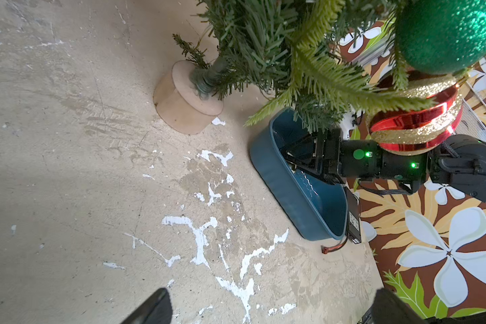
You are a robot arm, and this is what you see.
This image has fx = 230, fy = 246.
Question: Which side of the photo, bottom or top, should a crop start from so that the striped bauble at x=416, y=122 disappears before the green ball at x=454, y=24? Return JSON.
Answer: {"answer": "bottom"}

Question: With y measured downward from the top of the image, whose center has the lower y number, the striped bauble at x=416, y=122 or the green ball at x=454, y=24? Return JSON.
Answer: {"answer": "the green ball"}

